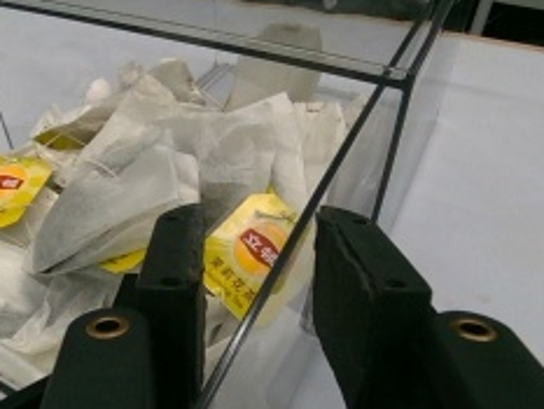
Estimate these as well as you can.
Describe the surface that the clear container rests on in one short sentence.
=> It rests on a plain, smooth, pale surface.
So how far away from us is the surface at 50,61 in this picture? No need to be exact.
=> 18 centimetres
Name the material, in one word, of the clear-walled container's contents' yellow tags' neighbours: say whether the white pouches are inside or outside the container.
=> Inside
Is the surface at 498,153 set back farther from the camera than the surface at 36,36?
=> yes
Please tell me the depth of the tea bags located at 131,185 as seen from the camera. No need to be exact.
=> 16 centimetres
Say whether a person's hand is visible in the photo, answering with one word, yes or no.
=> No
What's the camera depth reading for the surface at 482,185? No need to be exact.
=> 28 centimetres
